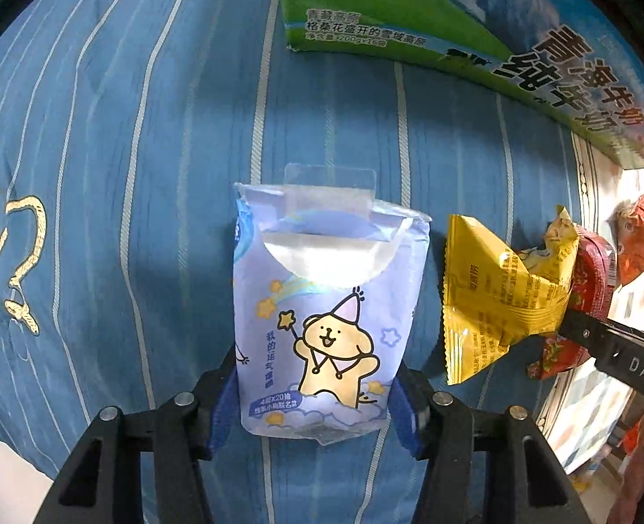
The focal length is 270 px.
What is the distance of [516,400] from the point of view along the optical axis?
0.140m

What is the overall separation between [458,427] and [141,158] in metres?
0.166

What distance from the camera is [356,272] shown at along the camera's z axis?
87 millimetres

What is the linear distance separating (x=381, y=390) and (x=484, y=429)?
4.2 cm

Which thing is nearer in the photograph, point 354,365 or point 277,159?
point 354,365

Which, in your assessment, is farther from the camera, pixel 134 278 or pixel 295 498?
pixel 295 498

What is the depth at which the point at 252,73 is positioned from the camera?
0.345ft

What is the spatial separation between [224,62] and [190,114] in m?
0.033

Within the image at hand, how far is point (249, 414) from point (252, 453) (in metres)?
0.064

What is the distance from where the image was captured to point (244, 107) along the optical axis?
0.107 meters

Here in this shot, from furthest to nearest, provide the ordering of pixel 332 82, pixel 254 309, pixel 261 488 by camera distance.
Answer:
pixel 261 488, pixel 332 82, pixel 254 309

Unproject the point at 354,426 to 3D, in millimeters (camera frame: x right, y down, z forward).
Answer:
(13, 64, 92)

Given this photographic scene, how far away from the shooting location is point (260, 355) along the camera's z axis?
0.292 feet

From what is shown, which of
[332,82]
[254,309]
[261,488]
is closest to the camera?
[254,309]

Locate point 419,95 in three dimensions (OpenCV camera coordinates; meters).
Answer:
(0.050, -0.085, 0.113)

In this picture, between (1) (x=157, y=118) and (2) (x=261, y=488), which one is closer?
(1) (x=157, y=118)

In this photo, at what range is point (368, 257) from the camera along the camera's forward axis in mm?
86

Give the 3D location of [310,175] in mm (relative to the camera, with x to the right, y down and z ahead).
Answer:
(-5, -38, 114)

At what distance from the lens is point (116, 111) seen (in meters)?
0.099

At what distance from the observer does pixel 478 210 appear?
0.397ft

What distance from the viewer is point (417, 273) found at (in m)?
0.087

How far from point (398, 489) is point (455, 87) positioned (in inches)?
10.10

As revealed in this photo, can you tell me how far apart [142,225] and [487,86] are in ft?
0.679
